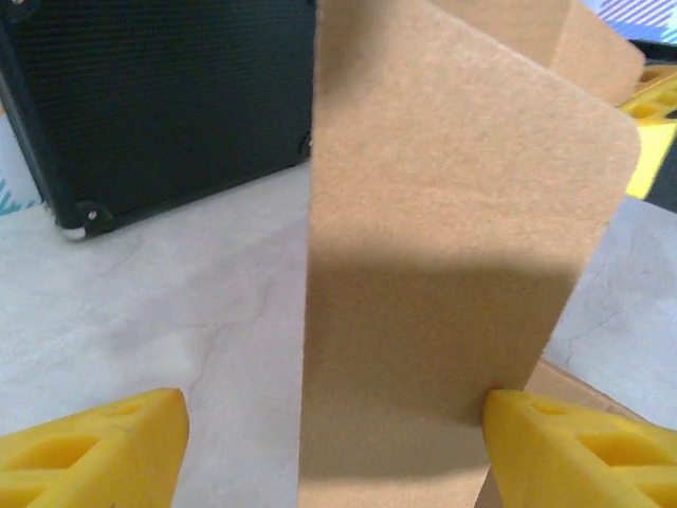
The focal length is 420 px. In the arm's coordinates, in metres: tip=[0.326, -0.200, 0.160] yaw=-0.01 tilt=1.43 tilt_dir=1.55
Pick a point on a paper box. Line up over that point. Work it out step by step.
Paper box: at (471, 171)
Spot straight below the gripper: (335, 412)
Offset right in the image ≈ 0.017 m
Offset up in the image ≈ 0.000 m
Image right, in the arm's axes = (cos(yaw), sin(yaw)) = (cos(-0.01), sin(-0.01)) = (1.000, -0.010)
Image up, in the arm's axes = (-sin(yaw), cos(yaw)) = (0.010, 1.000)
Move = offset right × image right + offset up × image up = 0.017 × (1.000, -0.010) + 0.000 × (0.010, 1.000) = (0.017, 0.000) m
New position = tip + move = (0.326, -0.200) + (0.017, 0.000) = (0.343, -0.200) m
Distance to move = √(0.017² + 0.000²) = 0.017 m
Lined up already (within 0.02 m)? 0.017 < 0.02, so yes
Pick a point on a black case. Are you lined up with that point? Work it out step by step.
Black case: at (146, 106)
Spot straight below the gripper: (335, 412)
Offset right in the image ≈ -0.154 m
Offset up in the image ≈ 0.297 m
Image right, in the arm's axes = (cos(yaw), sin(yaw)) = (cos(-0.01), sin(-0.01)) = (1.000, -0.010)
Image up, in the arm's axes = (-sin(yaw), cos(yaw)) = (0.010, 1.000)
Move = offset right × image right + offset up × image up = -0.154 × (1.000, -0.010) + 0.297 × (0.010, 1.000) = (-0.151, 0.299) m
New position = tip + move = (0.326, -0.200) + (-0.151, 0.299) = (0.175, 0.099) m
Distance to move = √((-0.151)² + 0.299²) = 0.335 m
Lined up (within 0.02 m)? 0.335 ≥ 0.02, so no
